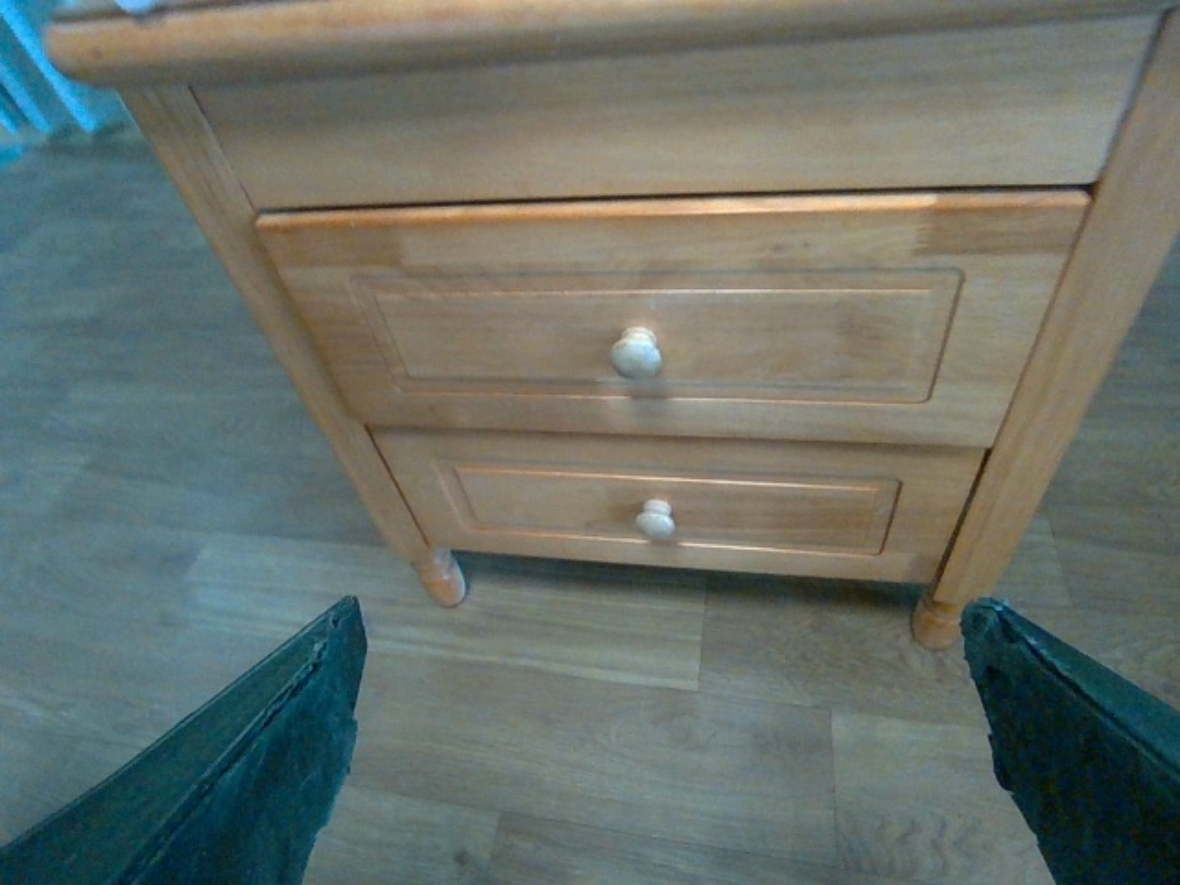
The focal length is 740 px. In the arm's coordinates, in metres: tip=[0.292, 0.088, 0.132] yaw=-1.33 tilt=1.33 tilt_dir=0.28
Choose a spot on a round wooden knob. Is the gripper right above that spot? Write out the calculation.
Round wooden knob: at (637, 358)
Where the gripper would land: below the image
Gap right in the image ≈ -0.006 m
Gap up in the image ≈ 0.236 m
Image right, in the arm's axes = (cos(yaw), sin(yaw)) = (cos(-1.33), sin(-1.33)) = (0.238, -0.971)
Image up, in the arm's axes = (-sin(yaw), cos(yaw)) = (0.971, 0.238)
Move = gap right × image right + gap up × image up = -0.006 × (0.238, -0.971) + 0.236 × (0.971, 0.238) = (0.228, 0.062) m
Goal = tip + move = (0.292, 0.088) + (0.228, 0.062) = (0.520, 0.150) m
Length of the move = √(0.228² + 0.062²) = 0.236 m
Lined up (within 0.02 m)? 0.236 ≥ 0.02, so no
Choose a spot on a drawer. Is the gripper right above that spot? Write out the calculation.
Drawer: at (834, 511)
Where the gripper would land: below the image
Gap right in the image ≈ 0.104 m
Gap up in the image ≈ 0.253 m
Image right, in the arm's axes = (cos(yaw), sin(yaw)) = (cos(-1.33), sin(-1.33)) = (0.238, -0.971)
Image up, in the arm's axes = (-sin(yaw), cos(yaw)) = (0.971, 0.238)
Move = gap right × image right + gap up × image up = 0.104 × (0.238, -0.971) + 0.253 × (0.971, 0.238) = (0.270, -0.041) m
Goal = tip + move = (0.292, 0.088) + (0.270, -0.041) = (0.562, 0.047) m
Length of the move = √(0.270² + (-0.041)²) = 0.273 m
Lined up (within 0.02 m)? 0.273 ≥ 0.02, so no
